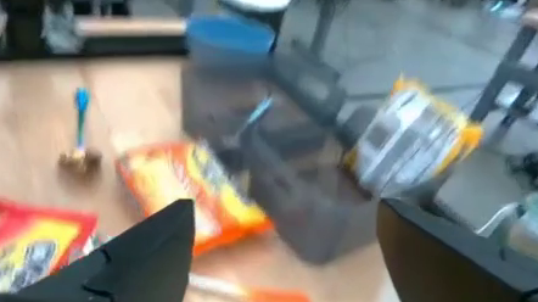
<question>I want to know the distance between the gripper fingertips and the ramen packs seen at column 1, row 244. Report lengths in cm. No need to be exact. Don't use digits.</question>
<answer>twenty-five centimetres</answer>
